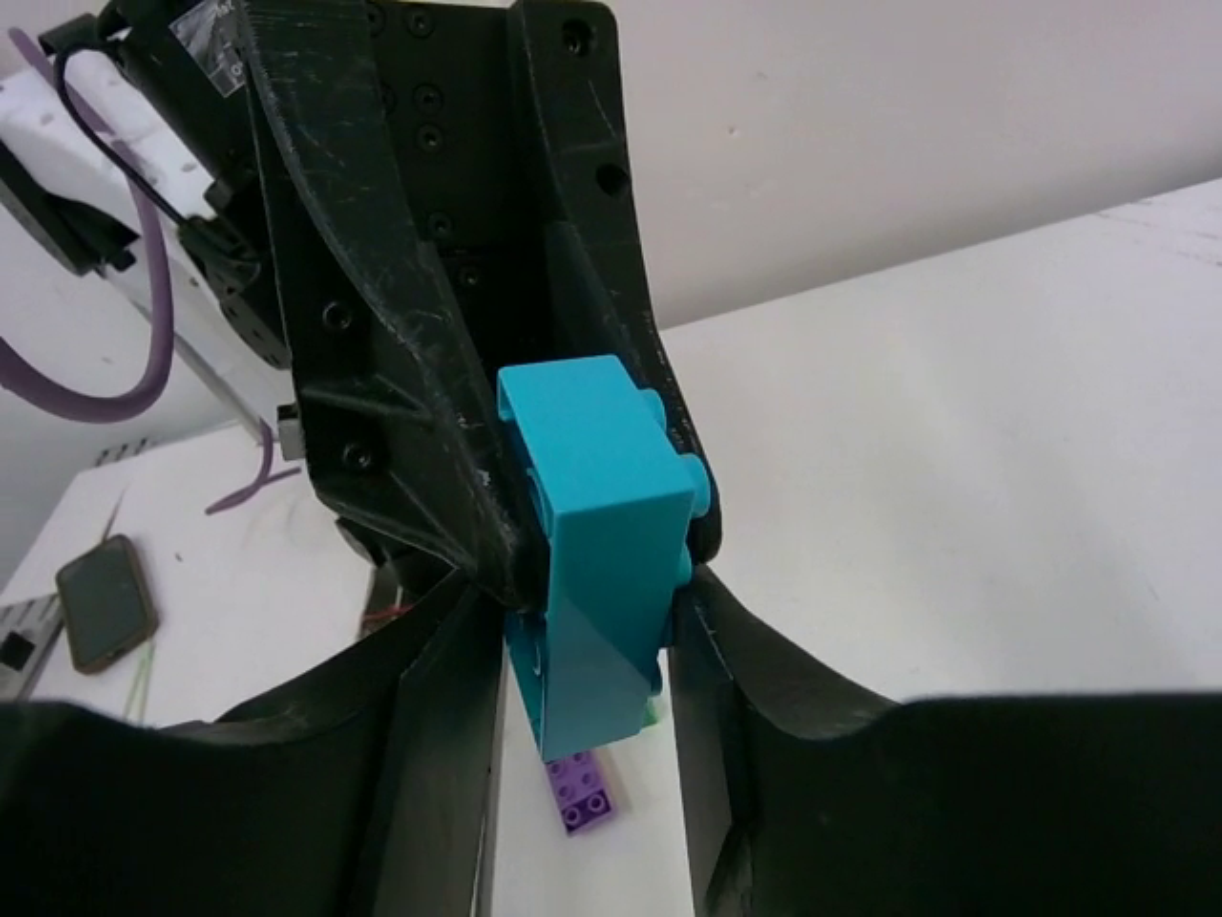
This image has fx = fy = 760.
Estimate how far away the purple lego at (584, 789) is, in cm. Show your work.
Physical size ≈ 3.1 cm
Edge pixels: (557, 799), (604, 783)
Size in pixels = sqrt((604 - 557)^2 + (799 - 783)^2) = 50 px
Depth = focal length * physical size / size in pixels = 760 * 3.1 / 50 = 47.1 cm
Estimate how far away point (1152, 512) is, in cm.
48.2
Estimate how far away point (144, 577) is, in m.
0.772
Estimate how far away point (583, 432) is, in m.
0.105
